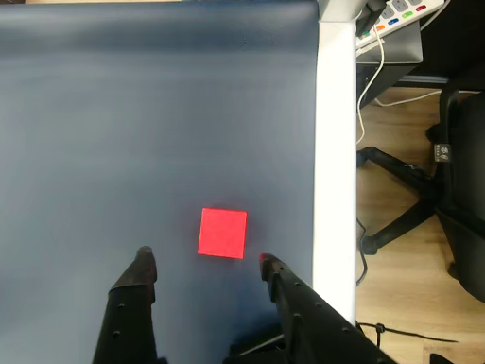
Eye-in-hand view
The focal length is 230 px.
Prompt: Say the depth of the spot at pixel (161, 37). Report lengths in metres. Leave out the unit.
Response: 0.233

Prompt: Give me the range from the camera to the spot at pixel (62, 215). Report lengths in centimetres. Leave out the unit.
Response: 22.0

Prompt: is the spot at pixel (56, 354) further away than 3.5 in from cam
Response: yes

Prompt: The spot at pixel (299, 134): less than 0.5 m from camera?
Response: yes

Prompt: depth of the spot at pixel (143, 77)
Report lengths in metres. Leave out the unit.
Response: 0.235

